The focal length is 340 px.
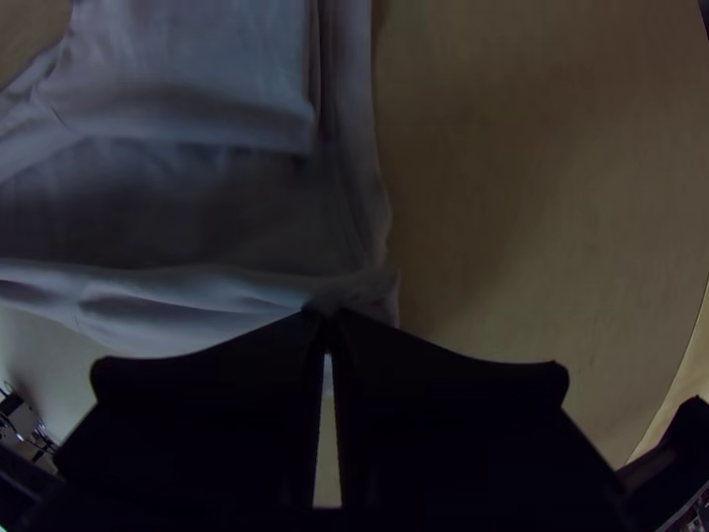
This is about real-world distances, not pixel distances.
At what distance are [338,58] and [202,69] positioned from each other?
0.225 feet

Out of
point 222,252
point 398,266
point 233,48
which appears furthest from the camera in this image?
point 398,266

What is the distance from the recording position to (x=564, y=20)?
12.8cm

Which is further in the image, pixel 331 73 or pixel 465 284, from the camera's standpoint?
pixel 465 284

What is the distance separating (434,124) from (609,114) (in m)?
0.117

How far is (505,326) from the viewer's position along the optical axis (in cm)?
20.3

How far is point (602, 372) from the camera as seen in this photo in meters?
0.218

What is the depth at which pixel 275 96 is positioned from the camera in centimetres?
13.7

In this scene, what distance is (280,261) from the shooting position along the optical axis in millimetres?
168

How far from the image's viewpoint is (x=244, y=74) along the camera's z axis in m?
0.133

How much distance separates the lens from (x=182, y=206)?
0.539 ft

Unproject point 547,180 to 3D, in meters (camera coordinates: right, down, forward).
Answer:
(0.112, -0.045, 0.167)

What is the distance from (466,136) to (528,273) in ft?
0.298

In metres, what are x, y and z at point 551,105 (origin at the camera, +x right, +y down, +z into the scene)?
(0.113, -0.085, 0.150)

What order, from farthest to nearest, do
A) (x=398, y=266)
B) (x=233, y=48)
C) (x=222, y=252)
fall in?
(x=398, y=266) → (x=222, y=252) → (x=233, y=48)

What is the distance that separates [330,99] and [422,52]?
0.181ft

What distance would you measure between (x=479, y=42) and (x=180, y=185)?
0.178 meters

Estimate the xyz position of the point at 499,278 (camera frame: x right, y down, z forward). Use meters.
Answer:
(0.087, 0.009, 0.191)

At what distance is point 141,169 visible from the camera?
0.516ft

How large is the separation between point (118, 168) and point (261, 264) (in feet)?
0.347

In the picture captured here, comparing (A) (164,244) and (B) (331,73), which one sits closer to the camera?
(B) (331,73)

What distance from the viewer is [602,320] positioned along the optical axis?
199 mm
